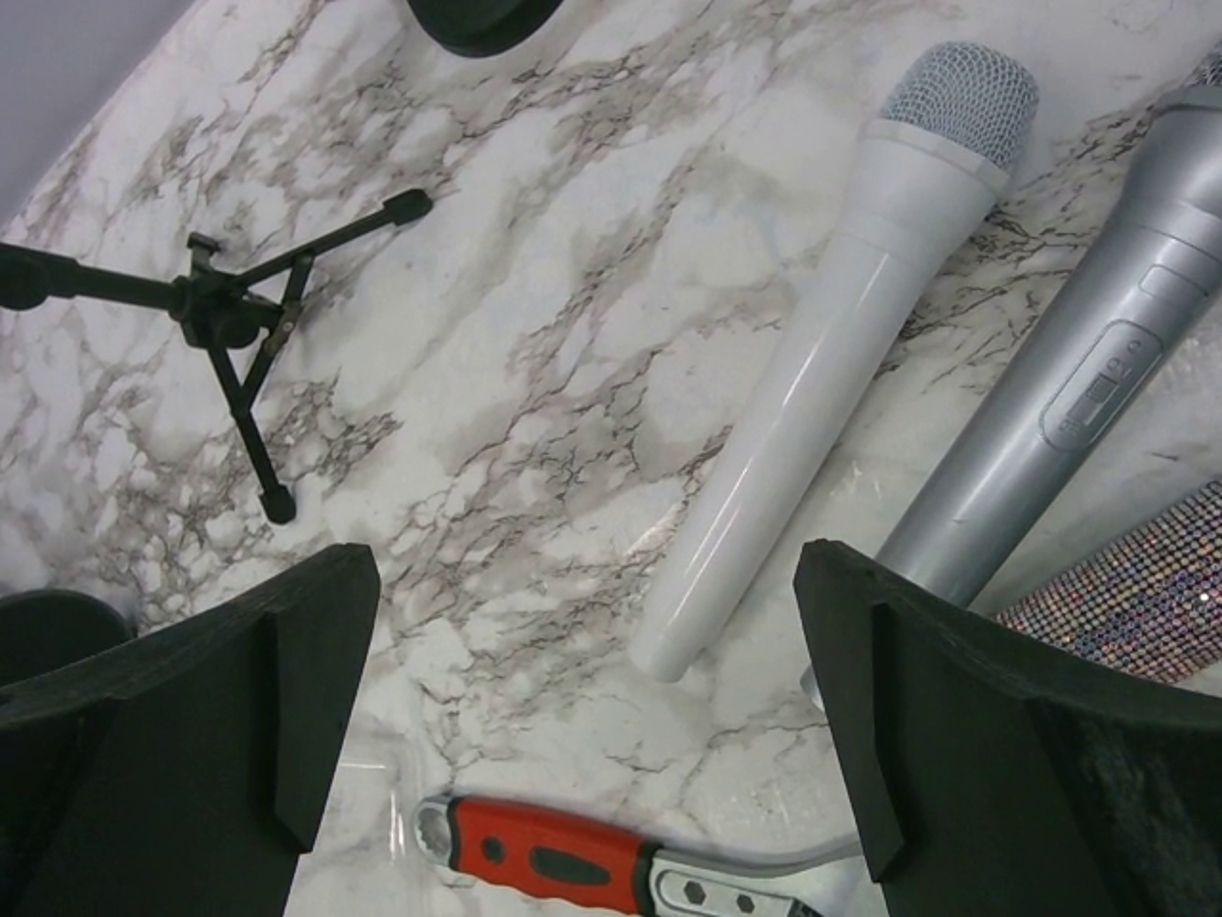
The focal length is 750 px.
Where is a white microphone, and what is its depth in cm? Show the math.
Location: (841, 363)
Endpoints: (643, 614), (1001, 56)
Span in the image = √((1001 - 643)² + (614 - 56)²) = 663 px
True span ≈ 21.3 cm
Distance from the camera = focal length × true span / span in the image = 750 × 21.3 / 663 = 24.1 cm
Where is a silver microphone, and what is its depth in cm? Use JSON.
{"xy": [1070, 383], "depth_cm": 20.6}
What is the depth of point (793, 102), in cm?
28.4
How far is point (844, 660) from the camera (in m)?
0.119
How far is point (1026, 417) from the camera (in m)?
0.213
